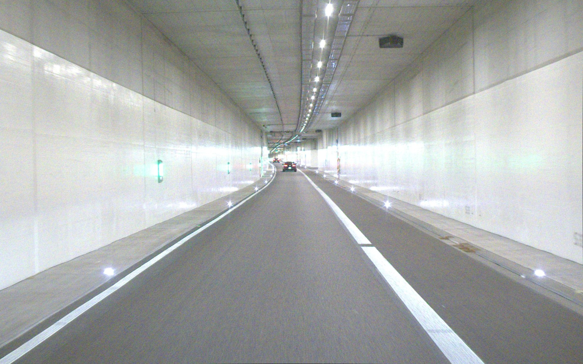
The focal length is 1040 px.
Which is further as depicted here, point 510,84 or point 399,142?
point 399,142

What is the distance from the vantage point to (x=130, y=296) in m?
12.0

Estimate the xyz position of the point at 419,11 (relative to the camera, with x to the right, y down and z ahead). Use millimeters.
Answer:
(2986, -3803, 23926)

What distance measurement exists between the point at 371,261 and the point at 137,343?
7.68 m

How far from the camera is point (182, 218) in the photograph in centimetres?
2772

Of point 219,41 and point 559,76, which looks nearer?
point 559,76

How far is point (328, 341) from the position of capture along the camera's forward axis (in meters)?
9.09

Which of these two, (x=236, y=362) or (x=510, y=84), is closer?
(x=236, y=362)

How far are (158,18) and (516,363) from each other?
1748 centimetres

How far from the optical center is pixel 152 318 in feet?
33.2

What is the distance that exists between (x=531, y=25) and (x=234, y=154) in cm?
3166

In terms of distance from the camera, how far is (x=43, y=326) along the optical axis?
9545mm

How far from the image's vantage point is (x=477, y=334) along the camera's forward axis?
31.0 feet

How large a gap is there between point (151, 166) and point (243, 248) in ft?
17.0

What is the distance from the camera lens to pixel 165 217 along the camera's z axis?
2528 cm

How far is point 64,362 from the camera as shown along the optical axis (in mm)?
7982

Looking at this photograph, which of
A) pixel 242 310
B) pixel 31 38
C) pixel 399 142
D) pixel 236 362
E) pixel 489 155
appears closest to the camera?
pixel 236 362

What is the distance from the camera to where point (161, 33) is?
25.6 meters

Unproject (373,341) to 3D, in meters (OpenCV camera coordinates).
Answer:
(0.73, 1.40, 9.00)

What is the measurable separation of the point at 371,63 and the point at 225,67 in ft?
17.0

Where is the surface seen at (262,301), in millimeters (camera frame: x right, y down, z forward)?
(-298, 1373, 11613)

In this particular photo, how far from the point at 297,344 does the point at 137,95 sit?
13302 mm

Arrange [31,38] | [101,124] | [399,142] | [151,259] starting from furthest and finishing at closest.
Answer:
[399,142] → [101,124] → [151,259] → [31,38]
